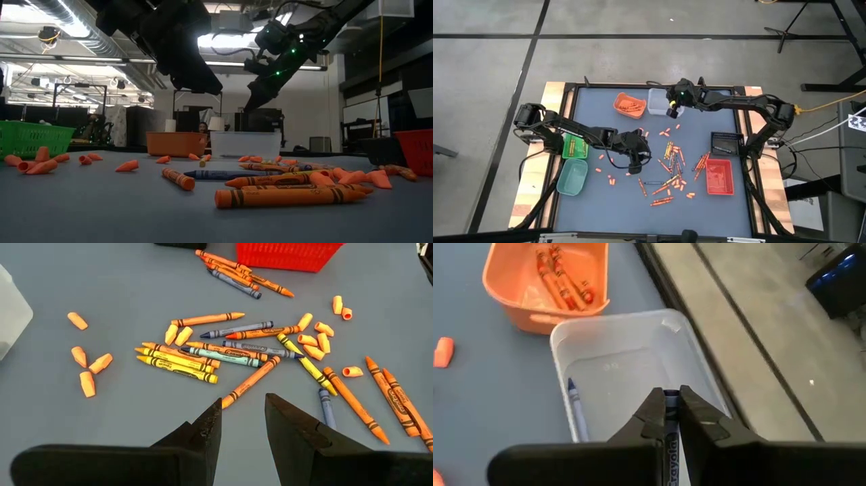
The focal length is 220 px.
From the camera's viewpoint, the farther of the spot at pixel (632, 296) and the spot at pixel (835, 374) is the spot at pixel (835, 374).
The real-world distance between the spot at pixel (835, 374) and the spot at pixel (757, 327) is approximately 0.738 meters.
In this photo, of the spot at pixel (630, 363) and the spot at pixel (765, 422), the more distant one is the spot at pixel (765, 422).
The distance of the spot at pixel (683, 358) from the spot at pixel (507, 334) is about 0.180 meters.
